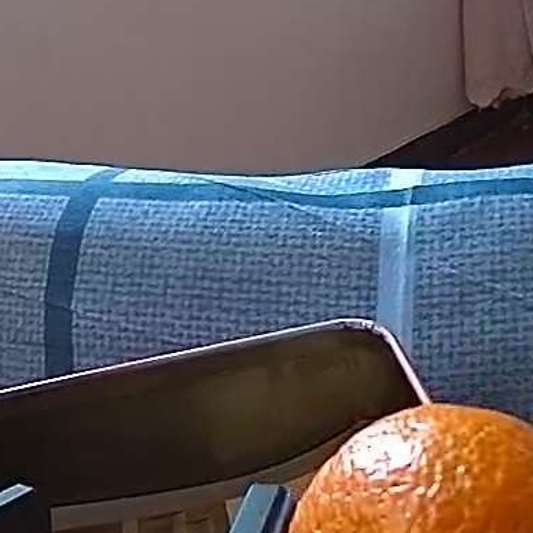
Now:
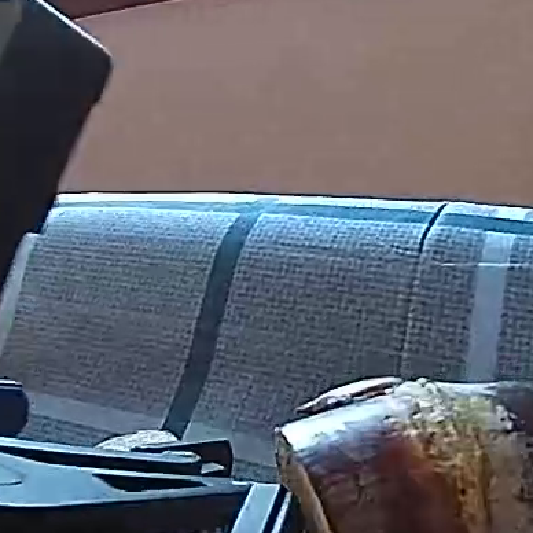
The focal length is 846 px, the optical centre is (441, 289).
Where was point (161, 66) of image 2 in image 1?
out of view
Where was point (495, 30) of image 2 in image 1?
out of view
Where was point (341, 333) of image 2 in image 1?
out of view
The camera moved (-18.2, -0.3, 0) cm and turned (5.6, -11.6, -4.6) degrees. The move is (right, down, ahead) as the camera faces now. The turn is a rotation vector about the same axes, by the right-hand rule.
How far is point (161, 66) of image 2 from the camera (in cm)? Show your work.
Match in image 1: out of view, so can't triangulate
Depth by eye ≈ 115.1 cm
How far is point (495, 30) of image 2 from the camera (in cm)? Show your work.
Match in image 1: out of view, so can't triangulate
Depth by eye ≈ 160.9 cm
